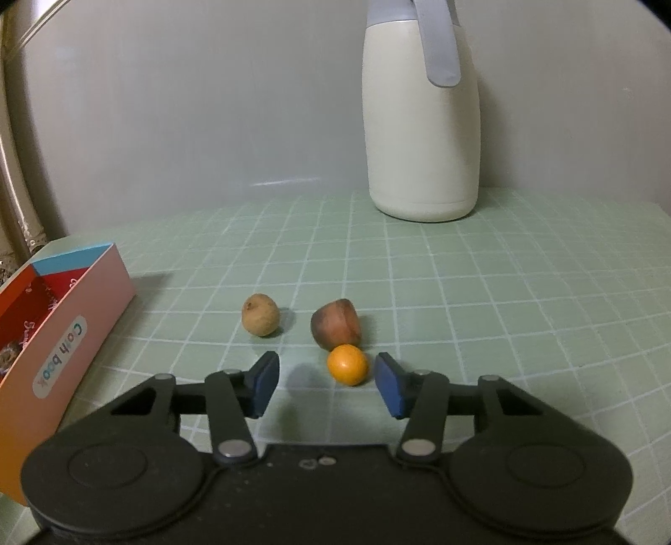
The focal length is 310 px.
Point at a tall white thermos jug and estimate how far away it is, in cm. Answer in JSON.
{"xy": [418, 74], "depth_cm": 22.3}
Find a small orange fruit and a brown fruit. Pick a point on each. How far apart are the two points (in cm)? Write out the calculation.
Small orange fruit: pixel (346, 362), depth ≈ 15.7 cm
Brown fruit: pixel (334, 324), depth ≈ 16.8 cm
Offset across the image ≈ 1.9 cm
Depth offset = 16.8 - 15.7 = 1.1 cm
Distance = √(offset across the image² + depth offset²) = √(1.9² + 1.1²) = 2.2 cm
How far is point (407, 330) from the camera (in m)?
0.195
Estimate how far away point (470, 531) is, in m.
0.033
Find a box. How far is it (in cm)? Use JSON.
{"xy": [61, 305], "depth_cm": 16.7}
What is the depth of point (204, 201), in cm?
47.9
